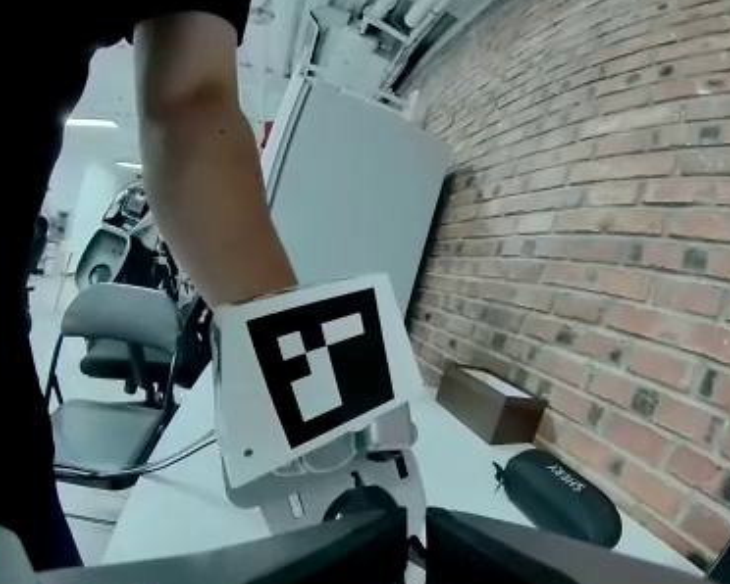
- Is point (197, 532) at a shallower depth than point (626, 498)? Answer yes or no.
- yes
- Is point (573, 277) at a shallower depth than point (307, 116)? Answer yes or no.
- yes
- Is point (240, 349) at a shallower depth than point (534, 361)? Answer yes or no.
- yes
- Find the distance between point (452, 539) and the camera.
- 7 cm
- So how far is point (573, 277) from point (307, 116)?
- 81 cm
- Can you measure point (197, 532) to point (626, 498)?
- 55 cm
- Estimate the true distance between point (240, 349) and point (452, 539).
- 10 cm
